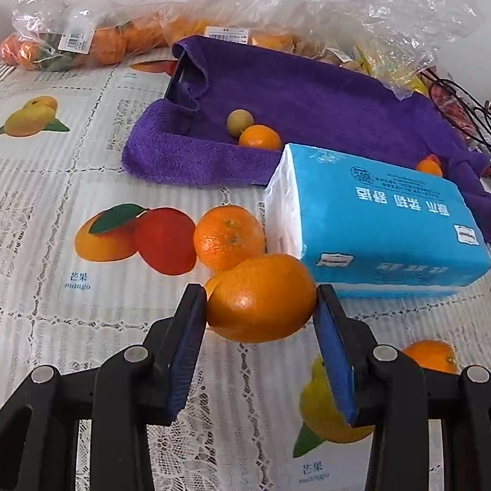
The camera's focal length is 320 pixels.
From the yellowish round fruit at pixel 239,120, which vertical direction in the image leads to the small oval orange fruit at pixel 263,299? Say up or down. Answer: Down.
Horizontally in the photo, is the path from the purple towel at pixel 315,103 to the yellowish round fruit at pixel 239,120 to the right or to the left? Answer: Left.
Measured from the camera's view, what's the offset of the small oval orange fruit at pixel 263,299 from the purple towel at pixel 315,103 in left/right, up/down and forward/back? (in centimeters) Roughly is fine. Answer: Left by 6 cm, down by 15 cm, back by 26 cm.
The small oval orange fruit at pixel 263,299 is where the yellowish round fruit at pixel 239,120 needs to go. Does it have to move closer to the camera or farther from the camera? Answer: Closer.
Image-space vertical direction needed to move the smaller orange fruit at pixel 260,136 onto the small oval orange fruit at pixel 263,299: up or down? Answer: Down.
